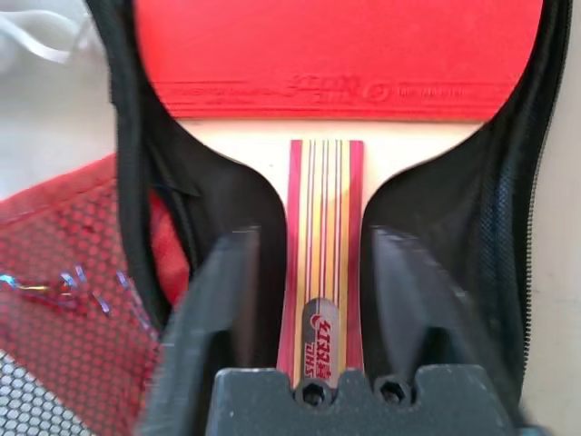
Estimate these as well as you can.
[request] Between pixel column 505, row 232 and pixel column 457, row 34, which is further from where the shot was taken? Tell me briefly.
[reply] Pixel column 505, row 232, by depth.
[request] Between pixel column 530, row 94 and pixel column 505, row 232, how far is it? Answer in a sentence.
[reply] My estimate is 0.060 m.
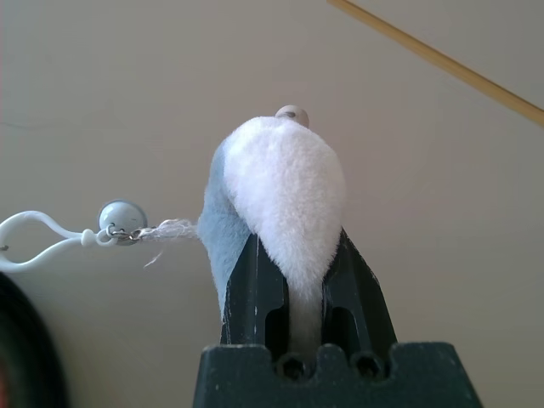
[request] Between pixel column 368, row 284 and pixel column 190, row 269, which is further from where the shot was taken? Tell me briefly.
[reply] Pixel column 190, row 269, by depth.
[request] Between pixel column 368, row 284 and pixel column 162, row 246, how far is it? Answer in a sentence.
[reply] My estimate is 0.133 m.
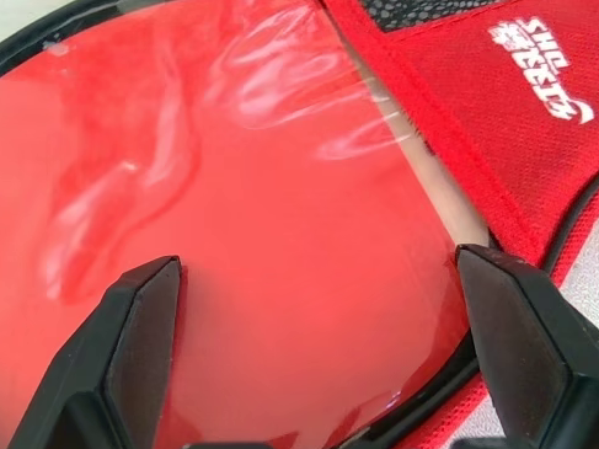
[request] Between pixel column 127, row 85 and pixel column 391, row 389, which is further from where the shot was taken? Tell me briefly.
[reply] Pixel column 127, row 85, by depth.
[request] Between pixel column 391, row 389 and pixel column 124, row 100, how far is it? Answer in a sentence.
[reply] My estimate is 0.121 m.
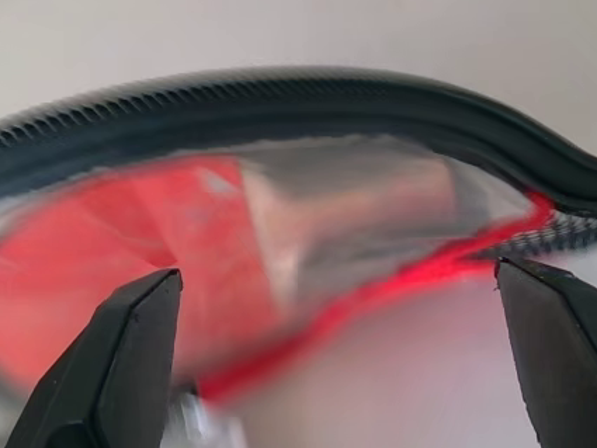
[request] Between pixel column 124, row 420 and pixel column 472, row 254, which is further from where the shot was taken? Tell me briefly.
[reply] Pixel column 472, row 254, by depth.
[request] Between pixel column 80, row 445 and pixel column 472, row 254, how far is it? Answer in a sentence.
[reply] My estimate is 0.208 m.
